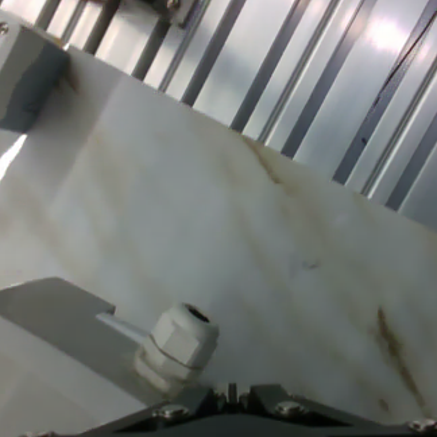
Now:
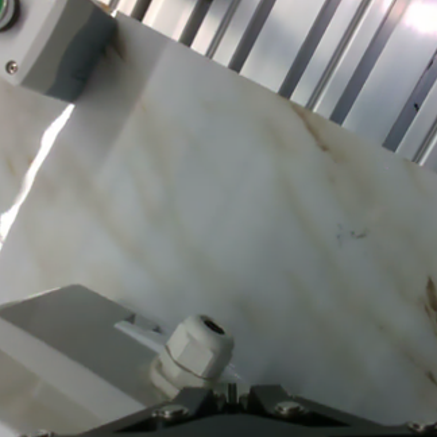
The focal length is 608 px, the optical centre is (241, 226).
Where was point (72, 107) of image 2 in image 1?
[24, 138]
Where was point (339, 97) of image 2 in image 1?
[292, 127]
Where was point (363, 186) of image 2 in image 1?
[315, 218]
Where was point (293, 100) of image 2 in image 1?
[245, 134]
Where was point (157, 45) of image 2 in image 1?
[110, 79]
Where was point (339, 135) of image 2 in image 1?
[291, 168]
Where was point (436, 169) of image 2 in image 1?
[383, 201]
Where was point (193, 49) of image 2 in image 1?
[146, 83]
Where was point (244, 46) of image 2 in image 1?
[198, 80]
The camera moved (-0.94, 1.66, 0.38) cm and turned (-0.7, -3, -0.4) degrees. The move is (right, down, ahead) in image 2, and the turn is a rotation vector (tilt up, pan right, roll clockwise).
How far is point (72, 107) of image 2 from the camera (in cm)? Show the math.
Same point in image 1: (24, 138)
Lens distortion: small
With the camera's turn undone = (24, 138) rotated by (0.7, 3, 0.4) degrees = (60, 131)
Shift in y = 131 - 107 = 24 px
Pixels from centre = 131 - 226 = -95 px
Depth = (focal length × move down - pixels from centre × move ahead) / shift = (608 × 1.66 - (-95) × 0.38) / 24 = (1009.28 - (-36.1)) / 24 = 1045.38 / 24 = 43.6 cm
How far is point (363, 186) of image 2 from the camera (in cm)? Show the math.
Same point in image 1: (315, 218)
Lens distortion: small
With the camera's turn undone = (315, 218) rotated by (0.7, 3, 0.4) degrees = (348, 211)
Shift in y = 211 - 186 = 25 px
Pixels from centre = 211 - 226 = -15 px
Depth = (focal length × move down - pixels from centre × move ahead) / shift = (608 × 1.66 - (-15) × 0.38) / 25 = (1009.28 - (-5.7)) / 25 = 1014.98 / 25 = 40.6 cm
